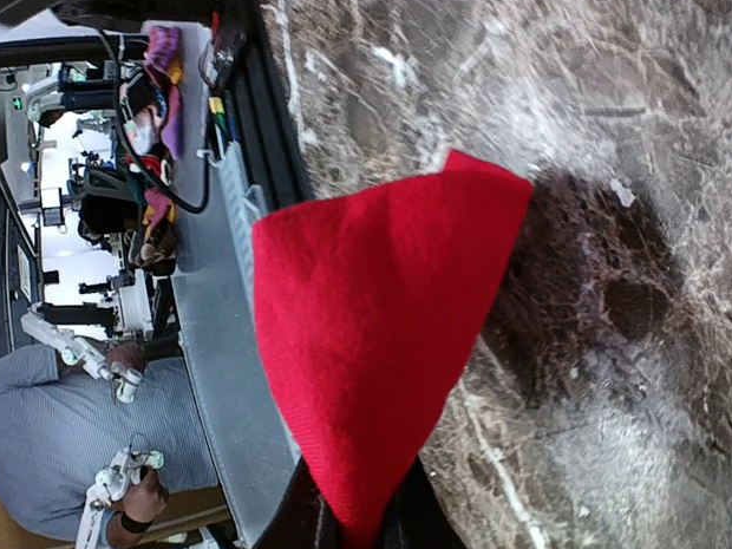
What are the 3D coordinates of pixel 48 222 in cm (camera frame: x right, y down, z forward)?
(-252.1, -41.9, 252.2)

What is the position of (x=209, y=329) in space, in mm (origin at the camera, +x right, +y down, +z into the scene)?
(-173, 62, 423)

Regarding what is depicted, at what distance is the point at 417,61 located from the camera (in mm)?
134

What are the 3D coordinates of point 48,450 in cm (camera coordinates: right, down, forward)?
(-68.1, 38.0, 62.8)

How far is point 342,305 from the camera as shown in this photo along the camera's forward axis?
6.4cm

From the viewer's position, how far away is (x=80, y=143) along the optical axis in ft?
8.723

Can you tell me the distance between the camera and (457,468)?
14.6cm

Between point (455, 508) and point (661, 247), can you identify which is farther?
point (455, 508)

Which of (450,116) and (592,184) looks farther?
(450,116)

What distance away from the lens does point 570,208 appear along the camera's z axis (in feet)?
0.323

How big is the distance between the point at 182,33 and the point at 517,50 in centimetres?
48.4

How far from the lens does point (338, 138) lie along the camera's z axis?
0.182 metres

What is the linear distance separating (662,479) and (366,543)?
0.085 metres

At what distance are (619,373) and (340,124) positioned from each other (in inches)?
6.00

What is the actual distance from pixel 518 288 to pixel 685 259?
51 millimetres

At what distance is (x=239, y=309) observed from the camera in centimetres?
32.1

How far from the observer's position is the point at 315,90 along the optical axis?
0.192 m

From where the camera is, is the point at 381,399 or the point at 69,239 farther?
the point at 69,239

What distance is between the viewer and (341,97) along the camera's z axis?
0.175m

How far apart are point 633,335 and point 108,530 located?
0.859 m

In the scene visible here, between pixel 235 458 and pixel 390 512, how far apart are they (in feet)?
1.494

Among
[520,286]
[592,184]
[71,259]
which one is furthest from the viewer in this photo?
[71,259]

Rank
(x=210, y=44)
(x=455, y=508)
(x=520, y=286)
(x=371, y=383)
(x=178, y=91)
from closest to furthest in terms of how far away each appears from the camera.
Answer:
(x=371, y=383) < (x=520, y=286) < (x=455, y=508) < (x=210, y=44) < (x=178, y=91)
